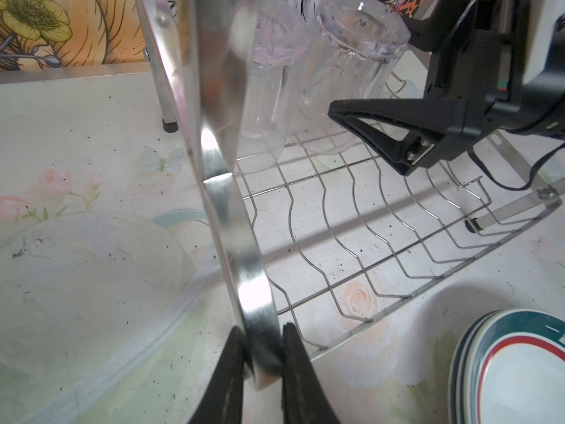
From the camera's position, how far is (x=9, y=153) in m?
0.20

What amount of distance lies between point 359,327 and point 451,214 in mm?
192

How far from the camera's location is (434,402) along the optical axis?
22.0cm

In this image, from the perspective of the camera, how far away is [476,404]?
197mm

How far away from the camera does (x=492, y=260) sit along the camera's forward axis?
304mm

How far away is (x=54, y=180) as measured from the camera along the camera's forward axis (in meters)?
0.20

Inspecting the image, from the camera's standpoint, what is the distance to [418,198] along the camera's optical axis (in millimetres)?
312

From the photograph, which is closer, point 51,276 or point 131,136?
point 51,276

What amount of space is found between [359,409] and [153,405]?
0.519 feet

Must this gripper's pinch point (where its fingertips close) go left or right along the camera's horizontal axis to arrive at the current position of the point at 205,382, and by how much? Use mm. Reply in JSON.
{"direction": "left", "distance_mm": 50}

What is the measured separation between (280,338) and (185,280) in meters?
0.15

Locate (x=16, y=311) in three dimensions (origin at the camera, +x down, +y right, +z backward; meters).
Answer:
(0.069, -0.196, -0.162)

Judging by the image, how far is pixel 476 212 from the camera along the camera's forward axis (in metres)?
0.33

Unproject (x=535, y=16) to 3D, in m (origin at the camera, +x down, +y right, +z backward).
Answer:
(-0.101, 0.140, -0.140)

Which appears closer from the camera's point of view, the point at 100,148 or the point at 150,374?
the point at 150,374

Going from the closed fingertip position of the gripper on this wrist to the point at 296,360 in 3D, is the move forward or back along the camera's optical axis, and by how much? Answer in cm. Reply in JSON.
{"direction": "back", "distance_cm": 2.0}

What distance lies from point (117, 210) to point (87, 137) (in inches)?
3.39

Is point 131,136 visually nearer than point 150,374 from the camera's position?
No

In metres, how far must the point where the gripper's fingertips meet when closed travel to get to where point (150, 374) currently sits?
0.13

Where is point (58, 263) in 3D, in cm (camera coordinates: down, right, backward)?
(3.9, -18.2, -18.0)

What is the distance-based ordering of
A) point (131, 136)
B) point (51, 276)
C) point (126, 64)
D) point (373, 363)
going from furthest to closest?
point (126, 64) > point (131, 136) > point (373, 363) > point (51, 276)

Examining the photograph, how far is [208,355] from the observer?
0.19m

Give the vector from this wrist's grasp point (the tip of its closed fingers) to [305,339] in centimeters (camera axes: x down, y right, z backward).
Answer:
(5.5, 2.7, -11.6)

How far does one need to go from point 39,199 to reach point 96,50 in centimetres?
19.7

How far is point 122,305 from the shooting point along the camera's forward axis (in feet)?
0.60

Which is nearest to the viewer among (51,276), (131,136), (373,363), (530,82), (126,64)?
(530,82)

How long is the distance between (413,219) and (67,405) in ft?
1.15
